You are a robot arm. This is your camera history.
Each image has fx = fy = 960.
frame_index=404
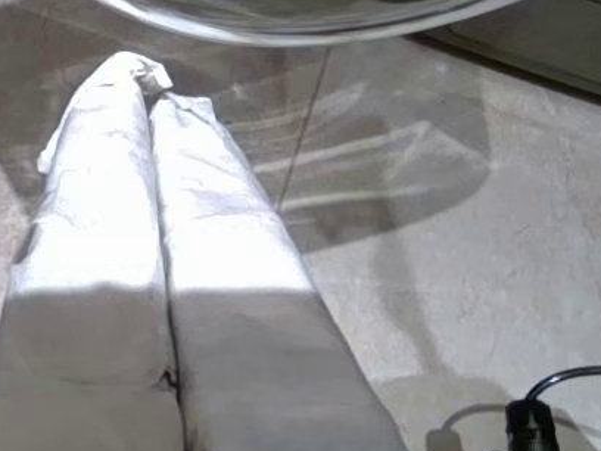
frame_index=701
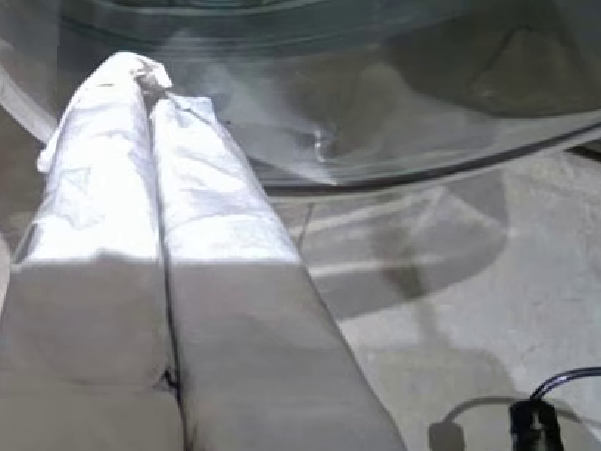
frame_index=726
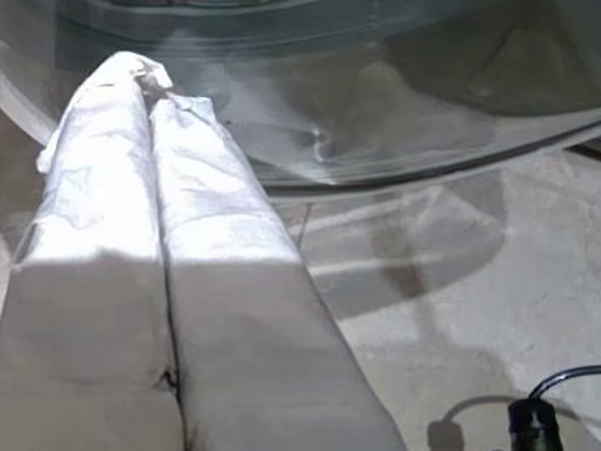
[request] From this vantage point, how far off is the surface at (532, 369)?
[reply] 850 mm
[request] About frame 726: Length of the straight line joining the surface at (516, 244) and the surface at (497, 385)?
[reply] 124 mm
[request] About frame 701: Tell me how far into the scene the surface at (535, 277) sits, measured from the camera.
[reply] 879 mm
